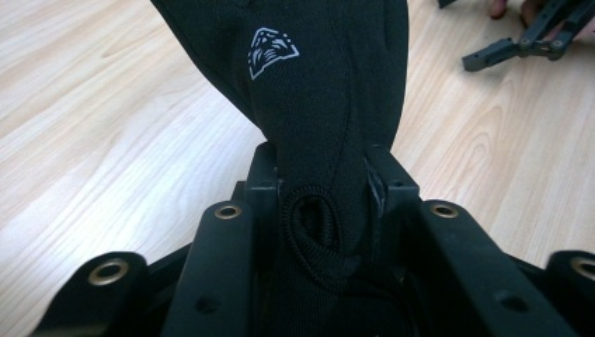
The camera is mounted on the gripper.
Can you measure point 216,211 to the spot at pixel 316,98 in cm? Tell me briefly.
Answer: Around 4.3 centimeters.
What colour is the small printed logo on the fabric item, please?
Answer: The small printed logo is white.
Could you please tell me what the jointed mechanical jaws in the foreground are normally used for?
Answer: Gripping and holding objects
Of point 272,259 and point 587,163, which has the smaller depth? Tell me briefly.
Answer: Should be point 272,259.
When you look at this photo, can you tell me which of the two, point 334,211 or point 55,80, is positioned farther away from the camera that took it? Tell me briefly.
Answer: Point 55,80, it's more distant.
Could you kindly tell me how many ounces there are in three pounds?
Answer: 48 ounces
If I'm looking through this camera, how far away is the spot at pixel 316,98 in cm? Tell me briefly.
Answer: Depth: 9.1 centimeters.
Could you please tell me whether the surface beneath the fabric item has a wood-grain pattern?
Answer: Yes, the surface has a wood-grain pattern.
